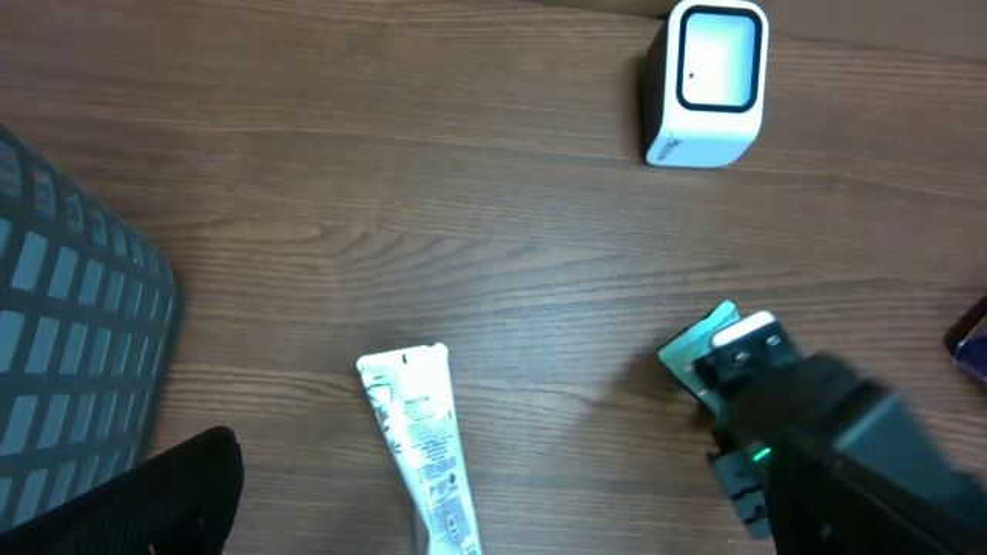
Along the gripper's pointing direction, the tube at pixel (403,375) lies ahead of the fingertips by 9.5 inches.
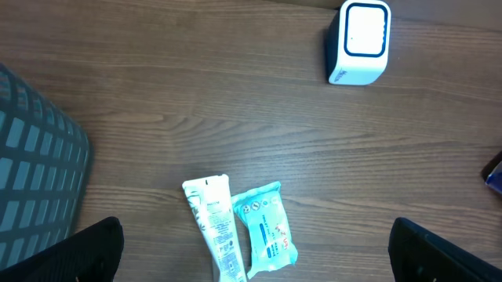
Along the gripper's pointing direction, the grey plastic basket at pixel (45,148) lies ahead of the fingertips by 6.5 inches.
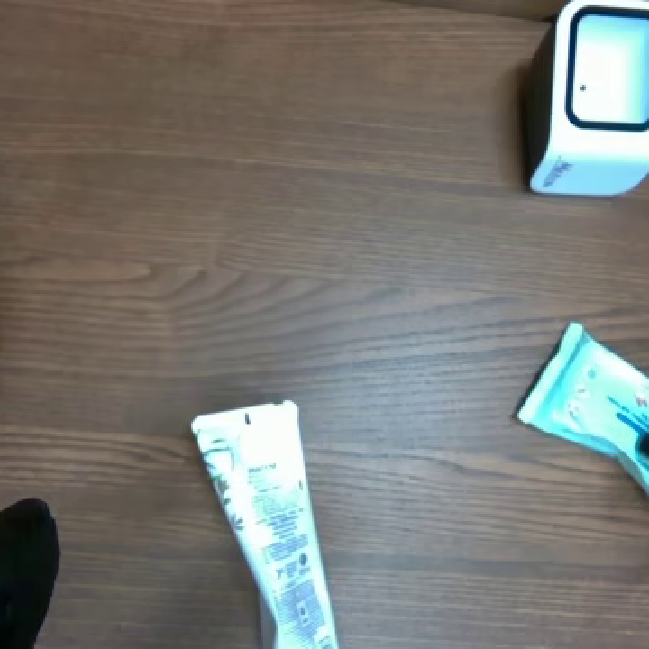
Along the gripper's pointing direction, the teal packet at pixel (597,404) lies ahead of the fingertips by 11.3 inches.
